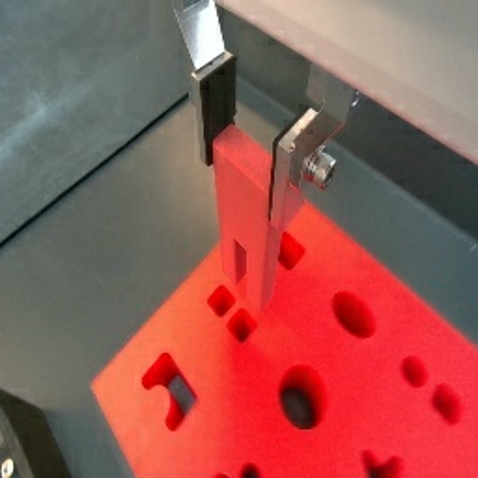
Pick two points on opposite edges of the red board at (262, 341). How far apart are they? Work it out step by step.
Actual span ~ 26.9 cm
Opposite edges: (131, 341), (465, 341)
Span in pixels = 465 - 131 = 334 px
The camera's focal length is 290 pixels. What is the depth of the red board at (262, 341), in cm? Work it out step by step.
Depth = focal length * actual span / span in pixels = 290 * 26.9 / 334 = 23.4 cm
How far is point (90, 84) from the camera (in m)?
0.389
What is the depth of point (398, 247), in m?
0.328
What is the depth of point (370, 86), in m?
0.074
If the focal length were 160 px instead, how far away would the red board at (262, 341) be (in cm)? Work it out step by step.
Depth = focal length * actual span / span in pixels = 160 * 26.9 / 334 = 12.9 cm
